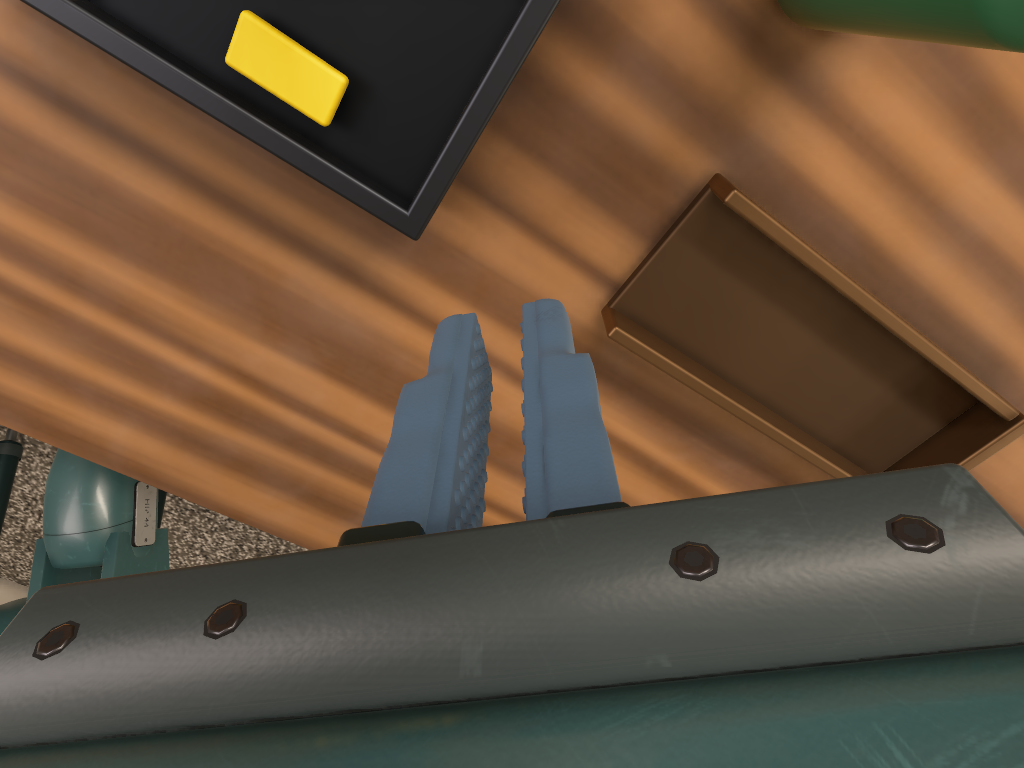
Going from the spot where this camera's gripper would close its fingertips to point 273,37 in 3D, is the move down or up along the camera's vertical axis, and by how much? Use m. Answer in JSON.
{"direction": "up", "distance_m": 0.110}

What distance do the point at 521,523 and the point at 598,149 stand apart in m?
0.246

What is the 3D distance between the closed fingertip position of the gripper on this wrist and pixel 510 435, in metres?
0.223

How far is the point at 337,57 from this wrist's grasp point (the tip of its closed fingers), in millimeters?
141

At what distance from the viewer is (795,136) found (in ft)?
0.888

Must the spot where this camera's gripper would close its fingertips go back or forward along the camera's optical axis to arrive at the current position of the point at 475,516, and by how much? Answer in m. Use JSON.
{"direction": "back", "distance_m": 0.048}

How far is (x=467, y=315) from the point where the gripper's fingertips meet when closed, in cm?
1.3

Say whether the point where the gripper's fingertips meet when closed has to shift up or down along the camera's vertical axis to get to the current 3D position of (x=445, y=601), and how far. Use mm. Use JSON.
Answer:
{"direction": "down", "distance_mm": 34}

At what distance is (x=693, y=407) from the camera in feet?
1.171

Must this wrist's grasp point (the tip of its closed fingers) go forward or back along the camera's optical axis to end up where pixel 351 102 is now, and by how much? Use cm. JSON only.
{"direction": "forward", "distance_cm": 7.1}

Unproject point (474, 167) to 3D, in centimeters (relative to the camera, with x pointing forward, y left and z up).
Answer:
(28.0, 1.8, 10.4)

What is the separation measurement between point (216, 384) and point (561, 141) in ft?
0.799

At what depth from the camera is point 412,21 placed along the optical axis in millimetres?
209

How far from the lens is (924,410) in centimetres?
34.7

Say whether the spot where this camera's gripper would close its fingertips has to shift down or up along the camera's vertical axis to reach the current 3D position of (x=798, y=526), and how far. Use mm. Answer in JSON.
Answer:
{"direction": "down", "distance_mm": 26}

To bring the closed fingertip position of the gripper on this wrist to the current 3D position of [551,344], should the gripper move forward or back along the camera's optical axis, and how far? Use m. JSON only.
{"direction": "back", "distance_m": 0.027}

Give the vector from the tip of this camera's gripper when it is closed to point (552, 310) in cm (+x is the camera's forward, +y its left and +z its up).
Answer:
(-1.4, -1.1, 0.6)

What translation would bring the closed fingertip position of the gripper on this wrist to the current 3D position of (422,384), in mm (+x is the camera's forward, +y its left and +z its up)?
(-31, 17, -11)

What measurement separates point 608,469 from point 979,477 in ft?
1.382

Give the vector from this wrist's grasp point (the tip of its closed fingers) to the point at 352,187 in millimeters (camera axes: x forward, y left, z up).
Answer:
(79, 62, 67)
